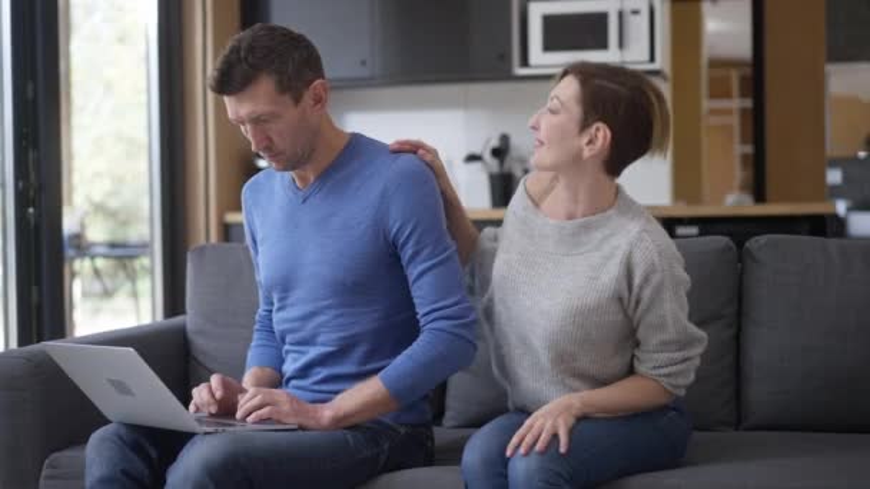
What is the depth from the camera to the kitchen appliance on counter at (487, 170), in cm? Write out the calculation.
Edges: (501, 132), (500, 208)
Real size parallel to the image plane: about 33.8 cm
Apparent size = sqrt((501 - 500)^2 + (208 - 132)^2) = 76 px
Focal length: about 1220 px
Depth = focal length * real size / apparent size = 1220 * 33.8 / 76 = 542.6 cm
